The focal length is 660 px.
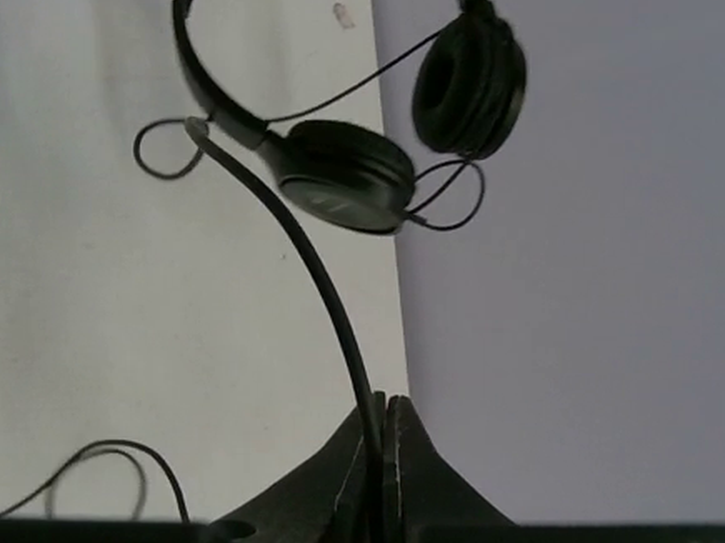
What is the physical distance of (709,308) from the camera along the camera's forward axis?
1.756ft

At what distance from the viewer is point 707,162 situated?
0.53 m

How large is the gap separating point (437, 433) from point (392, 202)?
1.516ft

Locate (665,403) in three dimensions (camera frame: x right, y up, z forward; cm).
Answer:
(27.3, -11.9, 56.0)

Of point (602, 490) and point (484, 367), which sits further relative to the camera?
point (484, 367)

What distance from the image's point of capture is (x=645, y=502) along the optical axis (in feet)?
1.88

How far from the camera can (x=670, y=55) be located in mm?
549

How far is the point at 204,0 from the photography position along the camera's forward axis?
21.73 inches

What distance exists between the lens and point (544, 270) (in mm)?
630

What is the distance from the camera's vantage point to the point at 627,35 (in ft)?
1.88

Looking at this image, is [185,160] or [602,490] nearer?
[185,160]

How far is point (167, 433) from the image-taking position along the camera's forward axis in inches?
19.17

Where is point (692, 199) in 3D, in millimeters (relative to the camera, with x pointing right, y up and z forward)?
(281, 62, 541)

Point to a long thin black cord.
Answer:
(320, 278)

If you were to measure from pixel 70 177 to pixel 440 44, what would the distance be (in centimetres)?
26.2

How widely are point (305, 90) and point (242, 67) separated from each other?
7.5cm

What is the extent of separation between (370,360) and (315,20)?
0.34 m

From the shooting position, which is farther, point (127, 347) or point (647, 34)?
point (647, 34)
